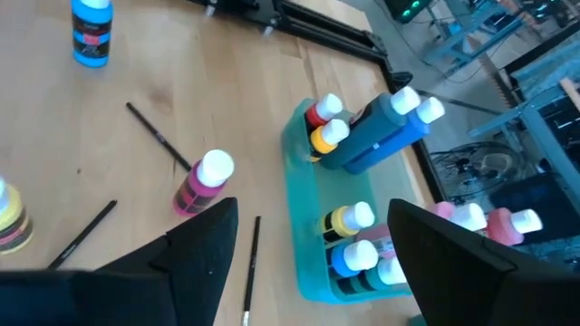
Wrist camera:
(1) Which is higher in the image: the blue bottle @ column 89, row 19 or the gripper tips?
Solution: The blue bottle @ column 89, row 19.
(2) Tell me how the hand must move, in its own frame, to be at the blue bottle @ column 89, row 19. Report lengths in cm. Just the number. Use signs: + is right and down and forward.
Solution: (-20, -8, 21)
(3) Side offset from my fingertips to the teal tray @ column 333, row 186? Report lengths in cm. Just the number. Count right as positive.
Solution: 6
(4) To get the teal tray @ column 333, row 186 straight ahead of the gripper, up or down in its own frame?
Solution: down
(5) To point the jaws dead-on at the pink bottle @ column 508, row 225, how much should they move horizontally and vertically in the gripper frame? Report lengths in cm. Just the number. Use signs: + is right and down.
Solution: (28, 16)
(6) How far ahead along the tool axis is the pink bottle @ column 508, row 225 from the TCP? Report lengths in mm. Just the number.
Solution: 238
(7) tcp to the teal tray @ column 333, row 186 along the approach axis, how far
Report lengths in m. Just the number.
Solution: 0.31
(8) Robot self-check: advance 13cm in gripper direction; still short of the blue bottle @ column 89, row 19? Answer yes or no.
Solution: Yes.
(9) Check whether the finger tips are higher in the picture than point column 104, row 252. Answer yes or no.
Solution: Yes.
